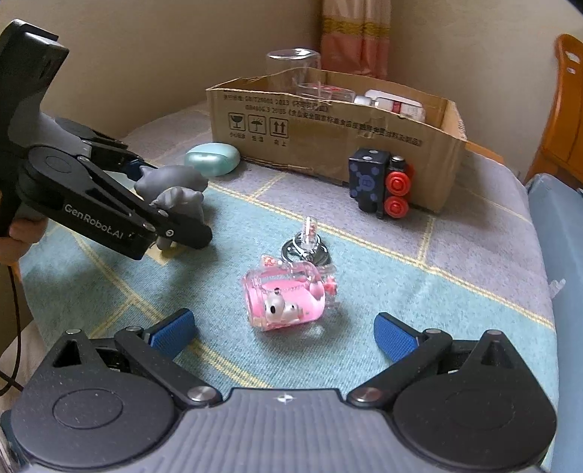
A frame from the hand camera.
> Please tell me the depth of the point at (409, 134) as seen from the camera.
19 cm
> At which pixel can you see a pink snow-globe keychain, and how far away, in cm?
(287, 295), 12 cm
